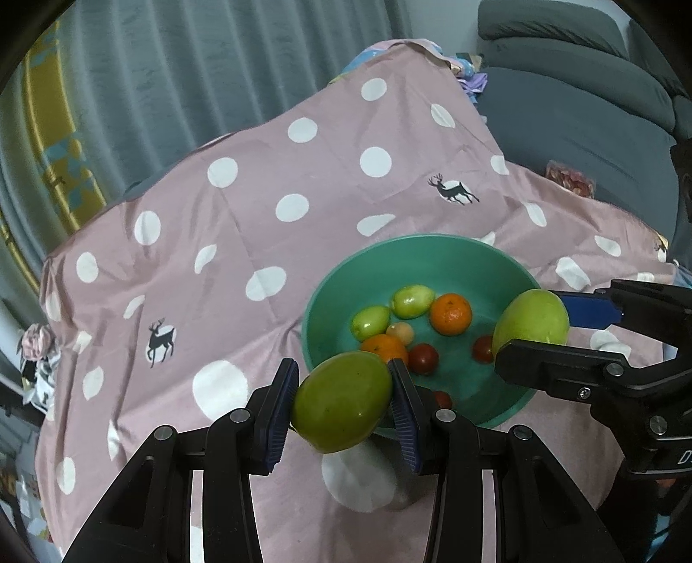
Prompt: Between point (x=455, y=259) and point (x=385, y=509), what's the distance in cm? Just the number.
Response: 24.1

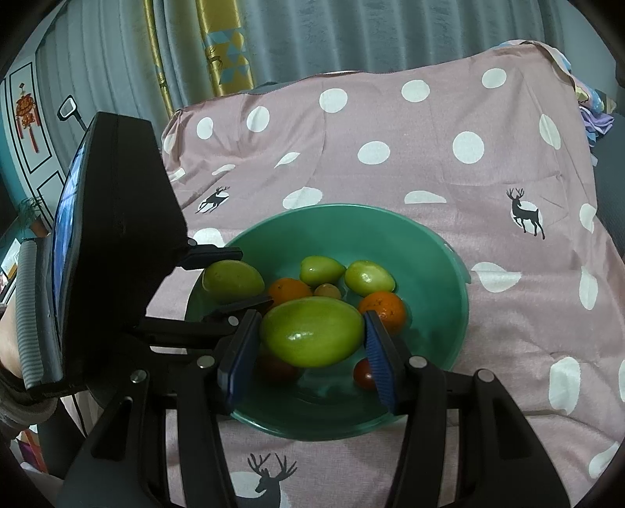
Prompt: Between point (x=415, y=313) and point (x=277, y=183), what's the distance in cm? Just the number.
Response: 36.5

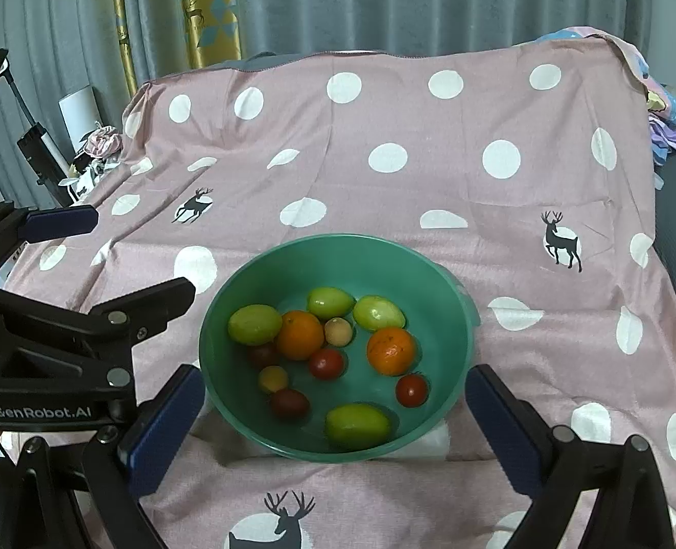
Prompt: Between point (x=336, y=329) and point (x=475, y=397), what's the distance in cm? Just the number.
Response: 19.1

